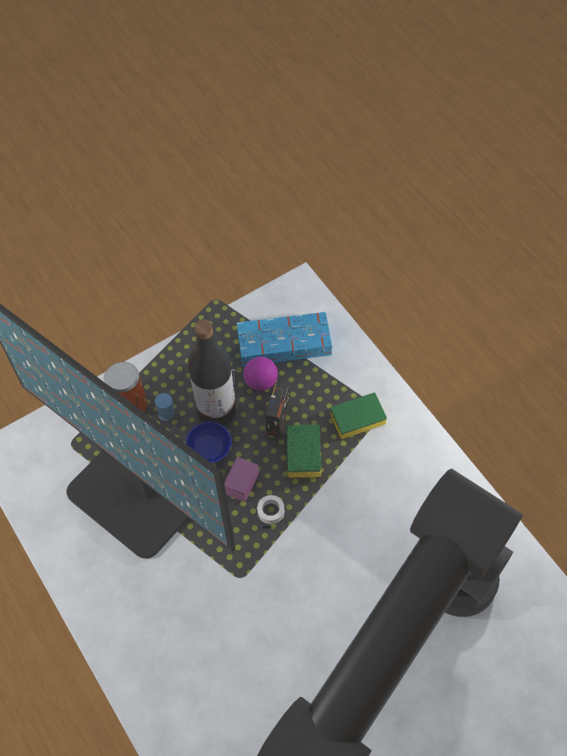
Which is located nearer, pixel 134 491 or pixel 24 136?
pixel 134 491

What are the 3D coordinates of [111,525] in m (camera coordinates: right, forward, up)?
(-0.316, 1.845, -0.270)

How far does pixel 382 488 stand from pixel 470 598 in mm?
264

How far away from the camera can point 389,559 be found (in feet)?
5.951

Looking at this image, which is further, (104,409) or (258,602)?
(258,602)

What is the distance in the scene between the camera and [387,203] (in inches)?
133.62

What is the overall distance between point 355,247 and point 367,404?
144.8cm

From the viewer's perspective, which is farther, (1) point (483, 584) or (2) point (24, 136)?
(2) point (24, 136)

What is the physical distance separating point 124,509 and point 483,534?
2.676 ft

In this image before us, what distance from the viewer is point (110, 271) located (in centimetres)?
327.6

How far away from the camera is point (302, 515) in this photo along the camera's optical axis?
6.099 ft

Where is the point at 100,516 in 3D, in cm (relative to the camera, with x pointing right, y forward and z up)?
(-33.6, 185.4, -25.5)

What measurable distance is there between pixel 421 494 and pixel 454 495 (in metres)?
0.605

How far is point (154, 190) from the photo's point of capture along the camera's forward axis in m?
3.439

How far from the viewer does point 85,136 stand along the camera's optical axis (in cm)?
356.8

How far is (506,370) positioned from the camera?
3.065 m

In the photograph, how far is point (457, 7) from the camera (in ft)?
12.666
